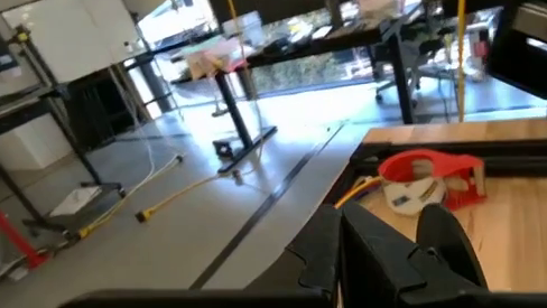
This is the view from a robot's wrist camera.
what is distance of the spot at pixel (304,160) to the camera
(Unit: cm)
270

In this picture, how far from the camera is the spot at pixel (443,148) in cm?
58

Please compare the spot at pixel (101,14) and the spot at pixel (184,162) and say which is nearer to the camera.
spot at pixel (184,162)

